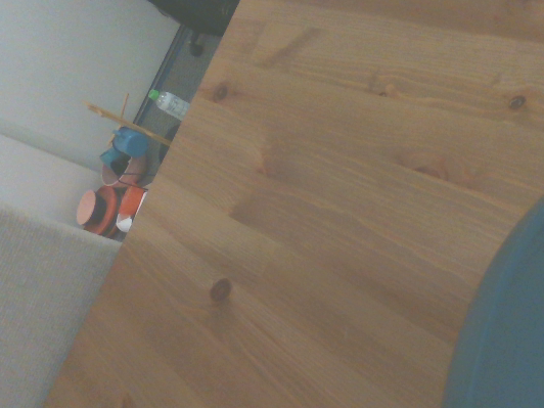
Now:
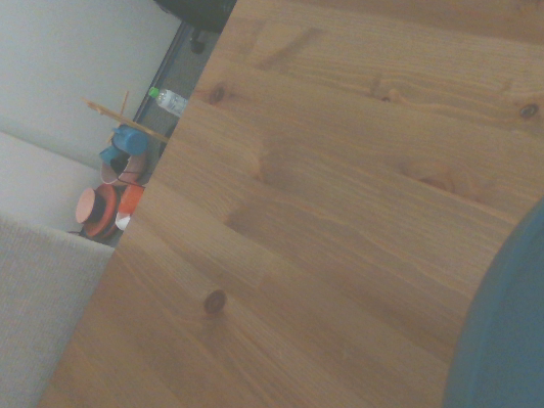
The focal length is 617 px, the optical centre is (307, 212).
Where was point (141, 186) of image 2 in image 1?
[142, 188]
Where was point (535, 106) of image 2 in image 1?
[522, 98]
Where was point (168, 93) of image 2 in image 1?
[167, 95]
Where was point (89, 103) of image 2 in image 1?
[90, 106]
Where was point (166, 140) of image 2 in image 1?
[166, 141]
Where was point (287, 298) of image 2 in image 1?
[290, 283]
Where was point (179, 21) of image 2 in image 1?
[178, 25]
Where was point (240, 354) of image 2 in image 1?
[246, 338]
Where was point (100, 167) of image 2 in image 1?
[101, 169]
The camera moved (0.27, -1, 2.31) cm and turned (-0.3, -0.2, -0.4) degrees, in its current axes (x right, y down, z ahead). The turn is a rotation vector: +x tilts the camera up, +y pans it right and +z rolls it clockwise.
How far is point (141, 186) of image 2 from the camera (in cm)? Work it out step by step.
Same point in image 1: (142, 188)
Lens distortion: small
Without the rotation = (142, 188) rotated by (0.3, 0.2, 0.4) degrees = (144, 184)
Disparity in x = 144 - 141 = 3 px, too small to triangulate
Depth by eye: about 214.0 cm
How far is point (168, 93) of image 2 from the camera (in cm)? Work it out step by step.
Same point in image 1: (167, 95)
Lens distortion: small
Without the rotation = (167, 95) rotated by (0.3, 0.2, 0.4) degrees = (170, 91)
Disparity in x = 170 - 168 = 2 px, too small to triangulate
Depth by eye: about 198.2 cm
